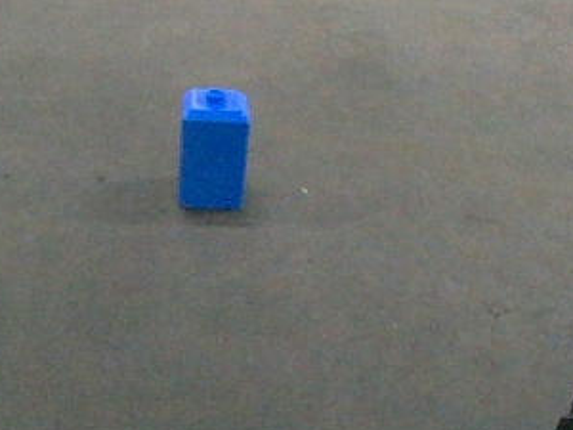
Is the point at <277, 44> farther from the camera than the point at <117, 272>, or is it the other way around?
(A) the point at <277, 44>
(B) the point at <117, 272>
(A) the point at <277, 44>
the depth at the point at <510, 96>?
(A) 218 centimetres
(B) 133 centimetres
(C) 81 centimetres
(C) 81 centimetres
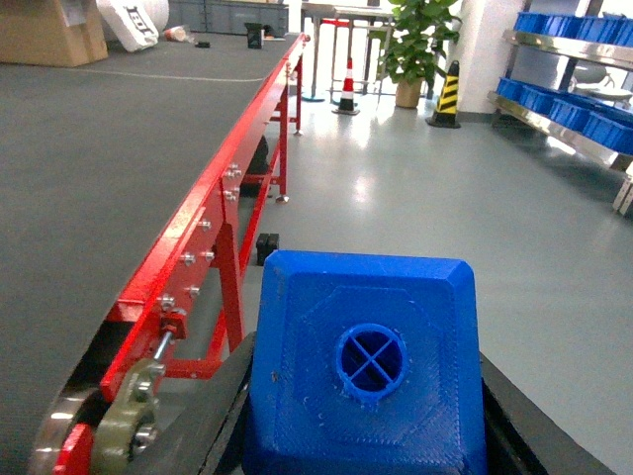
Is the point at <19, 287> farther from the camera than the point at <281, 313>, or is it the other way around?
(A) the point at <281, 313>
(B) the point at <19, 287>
(B) the point at <19, 287>
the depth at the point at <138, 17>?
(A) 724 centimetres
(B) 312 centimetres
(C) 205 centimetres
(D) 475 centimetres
(C) 205 centimetres
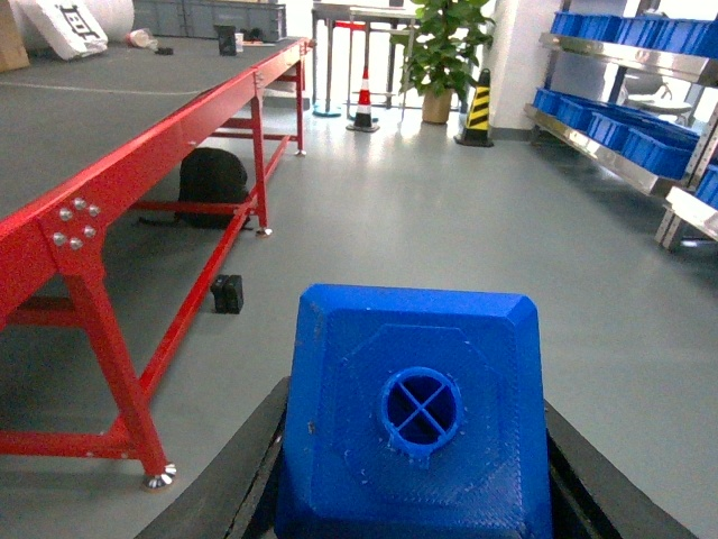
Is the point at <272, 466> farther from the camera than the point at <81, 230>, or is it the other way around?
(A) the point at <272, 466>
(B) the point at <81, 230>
(B) the point at <81, 230>
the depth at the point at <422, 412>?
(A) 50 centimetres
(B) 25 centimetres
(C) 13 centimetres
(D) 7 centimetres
(D) 7 centimetres
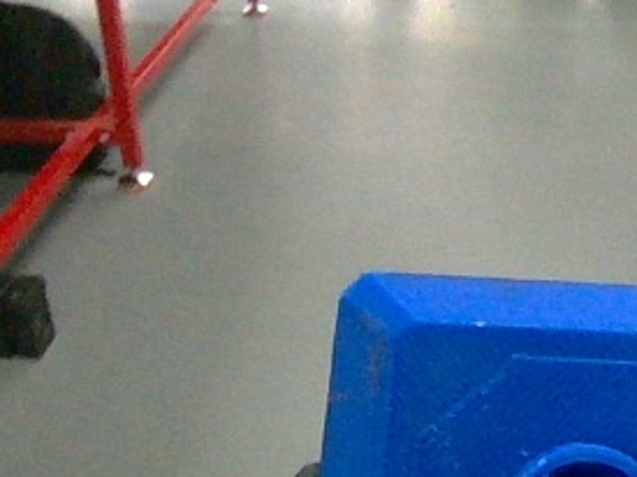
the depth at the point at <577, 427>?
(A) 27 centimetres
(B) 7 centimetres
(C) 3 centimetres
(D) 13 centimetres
(B) 7 centimetres
